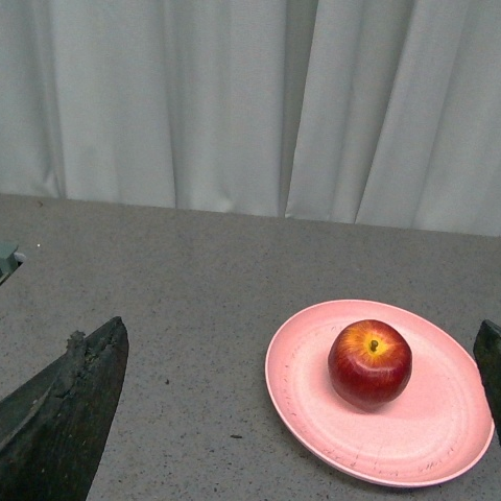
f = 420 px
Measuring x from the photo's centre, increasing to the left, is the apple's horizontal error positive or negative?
Negative

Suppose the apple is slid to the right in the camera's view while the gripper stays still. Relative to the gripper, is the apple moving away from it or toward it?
Away from it

